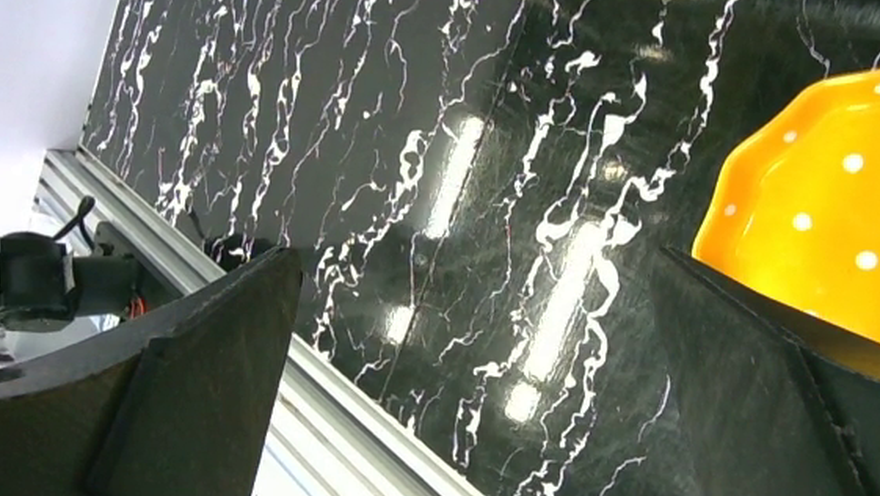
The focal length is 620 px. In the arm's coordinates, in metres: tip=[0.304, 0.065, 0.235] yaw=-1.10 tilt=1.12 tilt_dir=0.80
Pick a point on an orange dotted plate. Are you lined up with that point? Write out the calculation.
Orange dotted plate: pixel (841, 214)
Spot straight below the gripper: (706, 264)
Gap right in the picture ~ 0.068 m
Gap up in the picture ~ 0.023 m
Picture right, in the arm's axes = (cos(yaw), sin(yaw)) = (cos(-1.10), sin(-1.10)) = (0.454, -0.891)
Picture up, in the arm's axes = (-sin(yaw), cos(yaw)) = (0.891, 0.454)
Move = gap right * picture right + gap up * picture up = 0.068 * (0.454, -0.891) + 0.023 * (0.891, 0.454) = (0.051, -0.050) m
New position = tip + move = (0.304, 0.065) + (0.051, -0.050) = (0.355, 0.015) m
Length of the move = sqrt(0.051**2 + (-0.050)**2) = 0.071 m
Lined up (within 0.02 m)? 0.071 >= 0.02, so no
